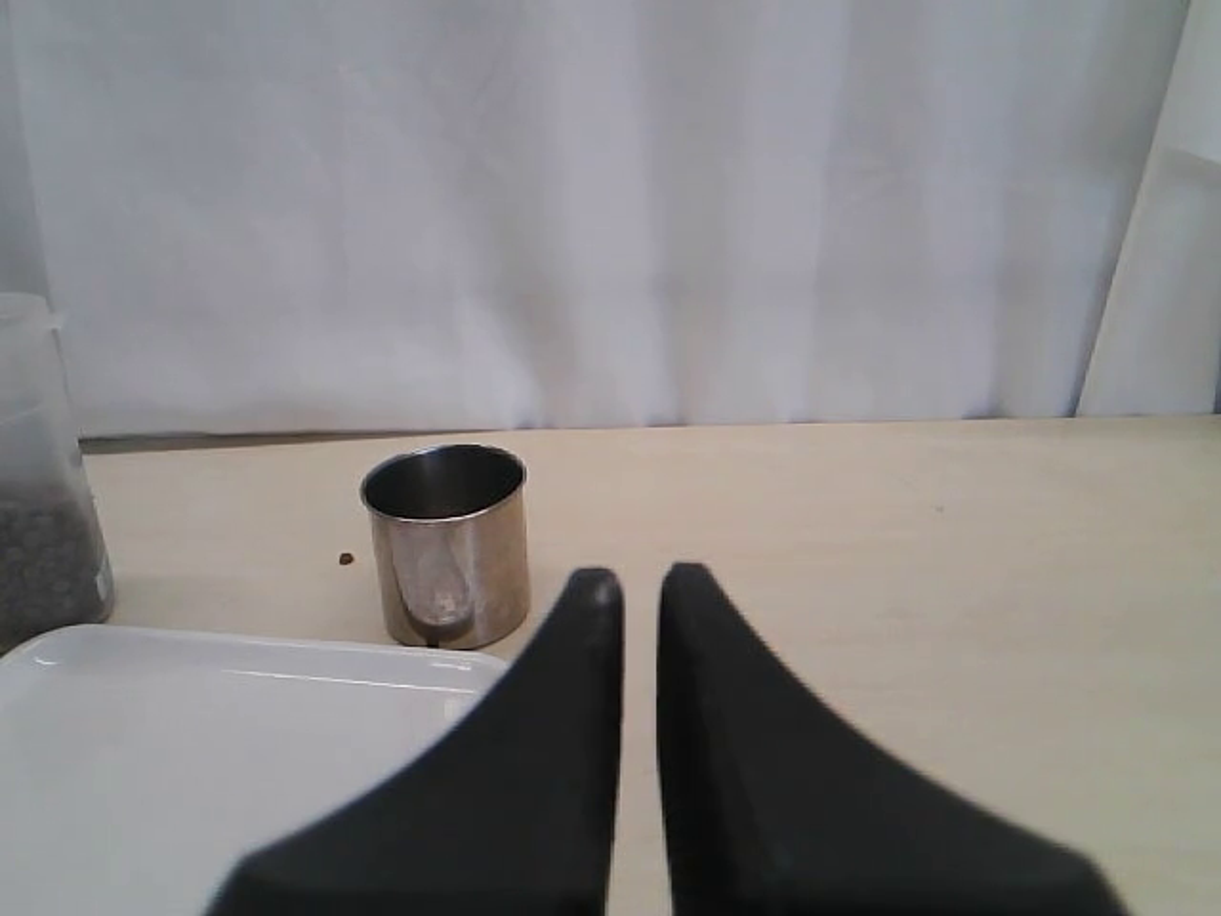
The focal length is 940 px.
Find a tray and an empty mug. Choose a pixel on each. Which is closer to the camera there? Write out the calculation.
Tray: at (193, 766), depth ≈ 41.5 cm
Empty mug: at (443, 544), depth ≈ 45.9 cm
Compare the depths: 41.5 < 45.9
Answer: tray
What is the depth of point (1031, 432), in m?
0.716
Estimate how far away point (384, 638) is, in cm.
49.9
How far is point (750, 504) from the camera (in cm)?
62.3
